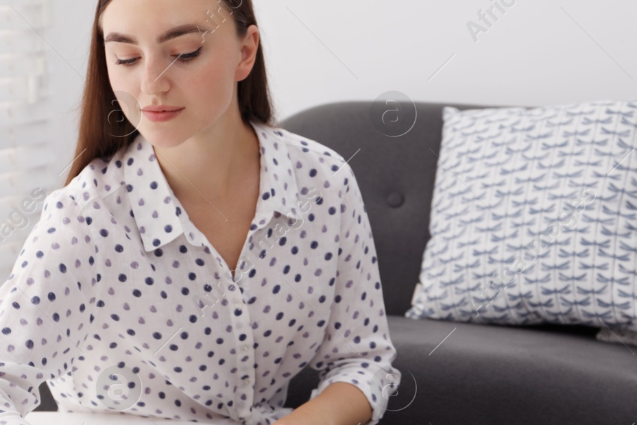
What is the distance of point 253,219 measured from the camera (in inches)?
50.2

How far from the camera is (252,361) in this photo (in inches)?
49.7

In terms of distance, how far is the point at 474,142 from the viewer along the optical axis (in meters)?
2.21

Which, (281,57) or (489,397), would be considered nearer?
(489,397)

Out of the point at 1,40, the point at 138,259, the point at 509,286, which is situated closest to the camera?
the point at 138,259

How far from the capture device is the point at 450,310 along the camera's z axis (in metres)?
2.11

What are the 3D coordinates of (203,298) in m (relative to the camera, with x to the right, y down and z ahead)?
(-0.15, 0.11, 1.23)

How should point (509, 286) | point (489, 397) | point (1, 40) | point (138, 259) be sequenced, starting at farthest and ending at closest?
point (1, 40), point (509, 286), point (489, 397), point (138, 259)

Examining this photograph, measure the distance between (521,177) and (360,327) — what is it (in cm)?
89

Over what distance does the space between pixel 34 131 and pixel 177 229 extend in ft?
5.08

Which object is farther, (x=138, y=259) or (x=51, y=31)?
(x=51, y=31)

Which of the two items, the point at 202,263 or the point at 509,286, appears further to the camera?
the point at 509,286

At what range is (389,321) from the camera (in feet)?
6.81

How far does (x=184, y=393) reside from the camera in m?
1.25

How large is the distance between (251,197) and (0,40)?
1434mm

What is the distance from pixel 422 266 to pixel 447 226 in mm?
120

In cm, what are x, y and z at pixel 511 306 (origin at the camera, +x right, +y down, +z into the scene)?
(41, 20, 206)

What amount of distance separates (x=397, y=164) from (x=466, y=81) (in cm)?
38

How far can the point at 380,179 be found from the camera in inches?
91.5

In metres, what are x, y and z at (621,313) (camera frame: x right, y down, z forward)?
(0.61, 0.20, 1.97)

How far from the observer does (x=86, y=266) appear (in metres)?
1.14

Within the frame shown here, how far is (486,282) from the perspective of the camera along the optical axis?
208 centimetres

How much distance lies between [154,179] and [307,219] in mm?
225
